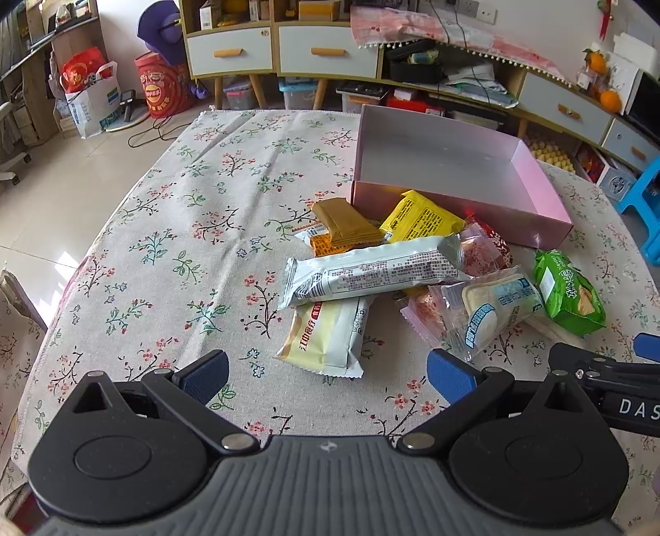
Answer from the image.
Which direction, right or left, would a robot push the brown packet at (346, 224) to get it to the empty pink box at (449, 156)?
right
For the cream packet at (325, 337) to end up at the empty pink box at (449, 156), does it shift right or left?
right
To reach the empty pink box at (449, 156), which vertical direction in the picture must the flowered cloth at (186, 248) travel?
up
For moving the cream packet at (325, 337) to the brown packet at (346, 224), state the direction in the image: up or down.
up
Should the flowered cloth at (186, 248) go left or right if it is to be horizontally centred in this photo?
right
